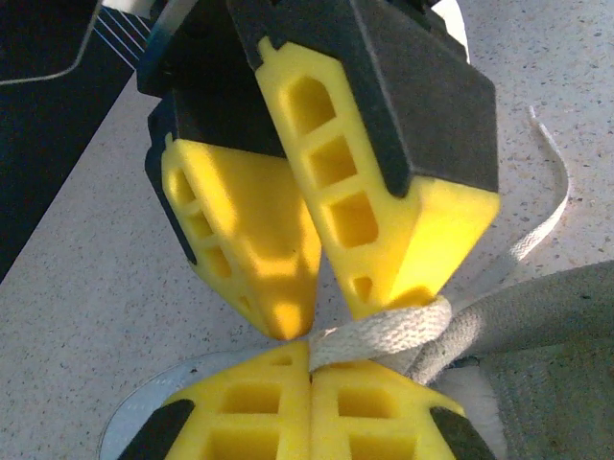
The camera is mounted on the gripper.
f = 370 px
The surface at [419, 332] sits 7.3 centimetres from the camera.
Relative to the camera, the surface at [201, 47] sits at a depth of 9.6 centimetres.
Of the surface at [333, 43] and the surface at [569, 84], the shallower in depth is the surface at [333, 43].
